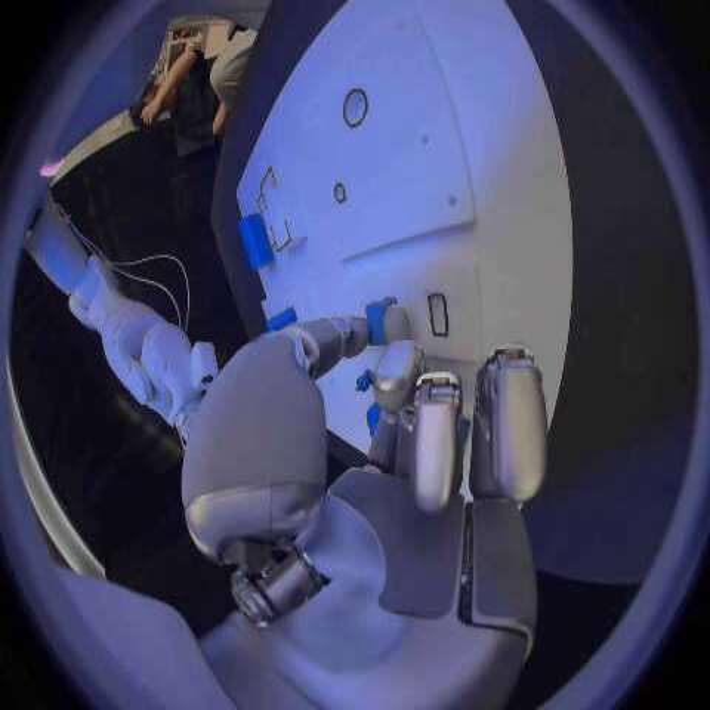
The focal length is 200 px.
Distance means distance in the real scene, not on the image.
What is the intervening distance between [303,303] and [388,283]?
0.131 m

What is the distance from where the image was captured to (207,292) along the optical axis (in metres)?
0.525

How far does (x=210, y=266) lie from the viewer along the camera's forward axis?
50.7cm

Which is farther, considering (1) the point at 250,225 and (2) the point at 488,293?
(1) the point at 250,225

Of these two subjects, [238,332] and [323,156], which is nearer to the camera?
[323,156]

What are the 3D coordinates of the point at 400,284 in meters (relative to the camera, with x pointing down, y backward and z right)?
(-0.038, -0.133, 0.029)

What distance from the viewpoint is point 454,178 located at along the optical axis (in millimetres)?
80

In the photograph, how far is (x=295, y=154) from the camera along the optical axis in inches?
5.70

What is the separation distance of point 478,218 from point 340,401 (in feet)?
0.815

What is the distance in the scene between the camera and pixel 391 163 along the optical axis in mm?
98

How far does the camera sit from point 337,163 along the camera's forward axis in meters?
0.121

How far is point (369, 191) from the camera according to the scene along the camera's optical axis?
11.6 centimetres

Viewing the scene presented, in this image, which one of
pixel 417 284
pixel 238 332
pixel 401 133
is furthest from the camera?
pixel 238 332

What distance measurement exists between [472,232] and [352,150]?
90 millimetres

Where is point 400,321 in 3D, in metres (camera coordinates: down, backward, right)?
(-0.017, -0.130, 0.028)

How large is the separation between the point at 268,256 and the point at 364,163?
0.183m

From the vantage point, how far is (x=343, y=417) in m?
0.309

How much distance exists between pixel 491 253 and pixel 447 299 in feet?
0.113

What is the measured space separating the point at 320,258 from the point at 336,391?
153mm

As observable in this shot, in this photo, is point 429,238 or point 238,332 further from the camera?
point 238,332

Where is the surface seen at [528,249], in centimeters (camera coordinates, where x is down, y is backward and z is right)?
(-4.2, -7.4, 8.6)

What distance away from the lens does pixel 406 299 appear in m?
0.133

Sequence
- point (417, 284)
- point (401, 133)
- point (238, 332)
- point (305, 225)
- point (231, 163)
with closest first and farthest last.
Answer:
point (401, 133) → point (417, 284) → point (305, 225) → point (231, 163) → point (238, 332)
